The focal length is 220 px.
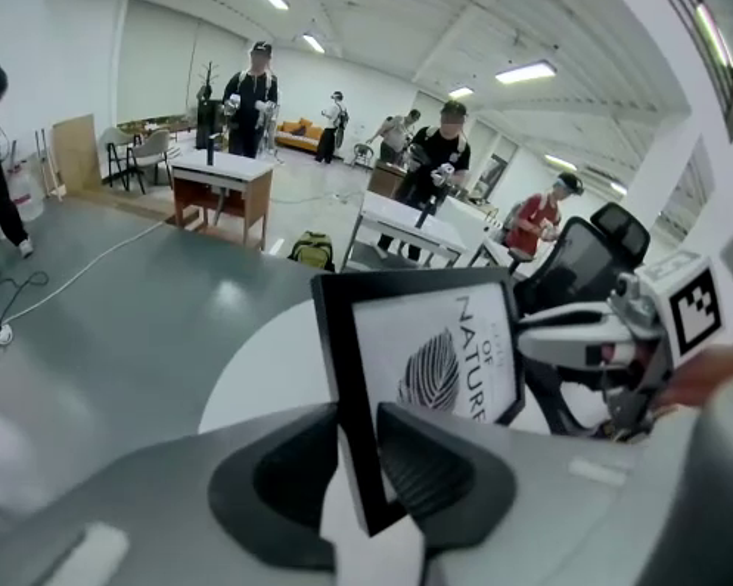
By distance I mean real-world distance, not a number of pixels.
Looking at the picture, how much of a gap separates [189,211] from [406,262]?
2039 millimetres

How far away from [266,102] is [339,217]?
63.44 inches

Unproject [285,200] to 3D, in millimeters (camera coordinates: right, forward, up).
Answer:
(-1076, 2739, 1249)

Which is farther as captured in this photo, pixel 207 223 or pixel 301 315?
pixel 207 223

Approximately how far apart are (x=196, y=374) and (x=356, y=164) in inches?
224.73

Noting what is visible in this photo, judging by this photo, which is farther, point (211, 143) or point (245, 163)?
point (245, 163)

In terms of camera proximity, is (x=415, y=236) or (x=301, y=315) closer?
(x=301, y=315)

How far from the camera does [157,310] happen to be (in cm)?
84.0

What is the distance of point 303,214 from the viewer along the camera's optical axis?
2591 mm

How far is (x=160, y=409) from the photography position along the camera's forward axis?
1.930 feet

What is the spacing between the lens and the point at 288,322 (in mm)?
285

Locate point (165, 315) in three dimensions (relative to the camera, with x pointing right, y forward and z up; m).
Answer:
(-0.964, 0.843, -0.109)

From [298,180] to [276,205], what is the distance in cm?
118.8

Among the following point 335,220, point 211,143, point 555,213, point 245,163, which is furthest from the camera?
point 335,220

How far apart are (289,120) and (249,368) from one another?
21.542ft

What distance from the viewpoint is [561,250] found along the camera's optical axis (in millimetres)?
979

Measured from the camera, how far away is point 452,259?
4.495 ft

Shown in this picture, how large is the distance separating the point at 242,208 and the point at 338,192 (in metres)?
2.43

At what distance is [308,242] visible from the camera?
1.54m

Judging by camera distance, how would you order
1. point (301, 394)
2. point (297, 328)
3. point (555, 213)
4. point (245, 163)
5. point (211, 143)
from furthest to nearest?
point (555, 213) > point (245, 163) > point (211, 143) > point (297, 328) > point (301, 394)

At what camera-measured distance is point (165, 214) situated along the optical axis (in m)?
1.43

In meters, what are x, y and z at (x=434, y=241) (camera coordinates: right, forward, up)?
(0.405, 1.286, 0.307)

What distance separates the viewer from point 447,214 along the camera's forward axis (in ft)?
12.12
